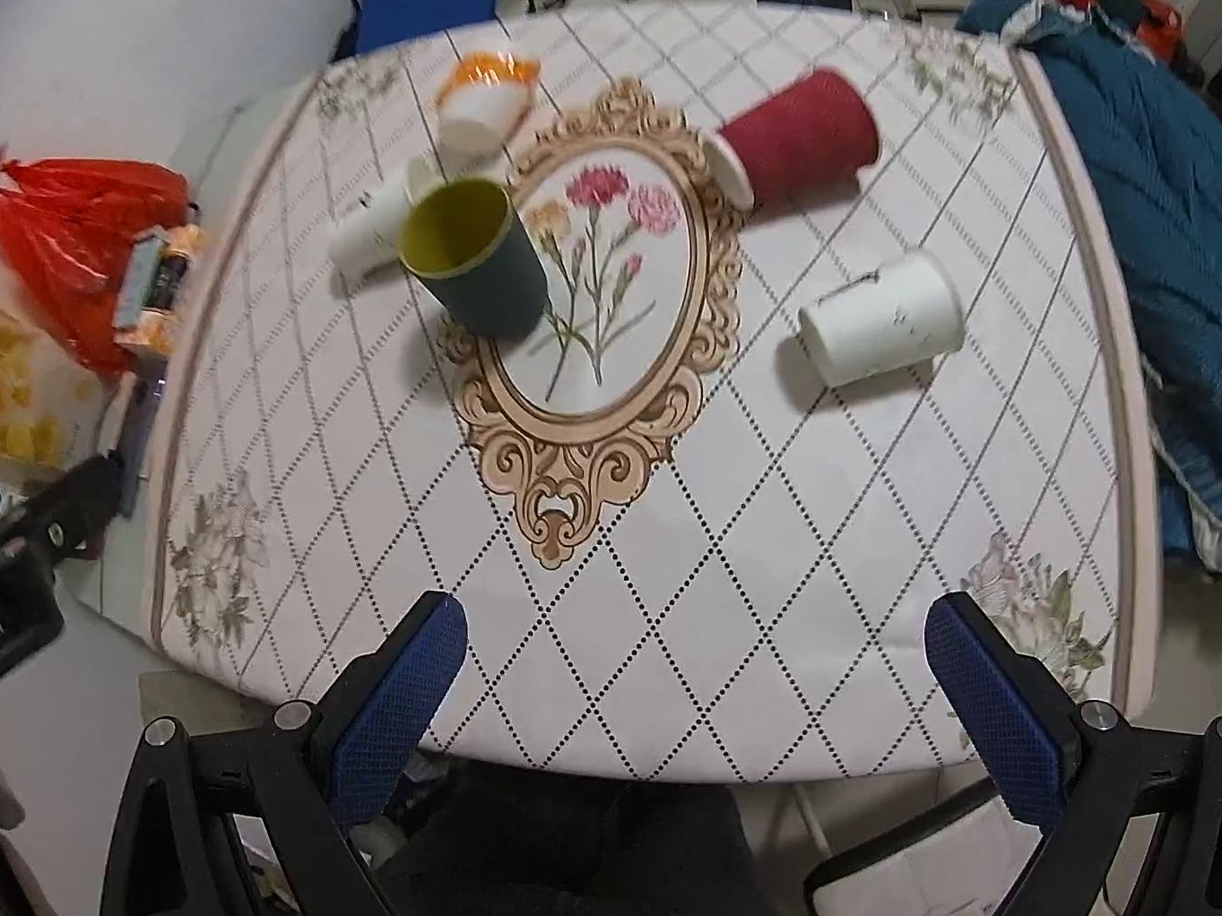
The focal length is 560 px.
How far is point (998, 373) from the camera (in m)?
0.36
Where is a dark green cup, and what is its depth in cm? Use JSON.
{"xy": [467, 239], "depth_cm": 31.6}
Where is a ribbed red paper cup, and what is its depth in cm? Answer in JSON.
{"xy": [801, 142], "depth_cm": 33.5}
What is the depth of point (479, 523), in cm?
34.4
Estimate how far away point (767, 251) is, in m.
0.39
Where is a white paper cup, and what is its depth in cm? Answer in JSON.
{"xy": [901, 315], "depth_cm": 30.4}
